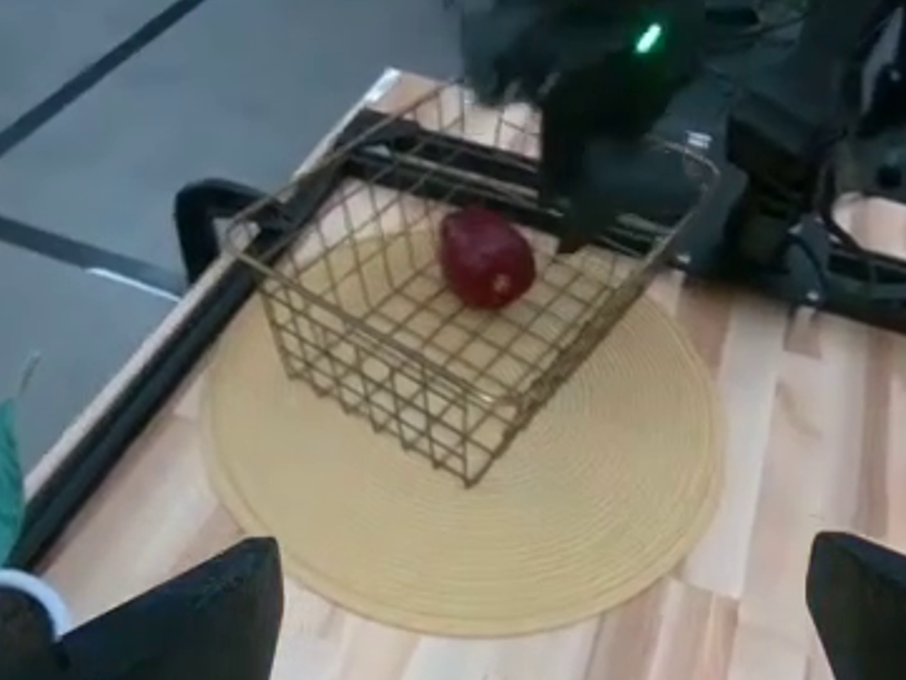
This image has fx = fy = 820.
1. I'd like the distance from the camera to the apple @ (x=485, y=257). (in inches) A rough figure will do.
Its depth is about 24 in.
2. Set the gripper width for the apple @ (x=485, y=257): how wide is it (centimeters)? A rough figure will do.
The apple @ (x=485, y=257): about 7 cm.
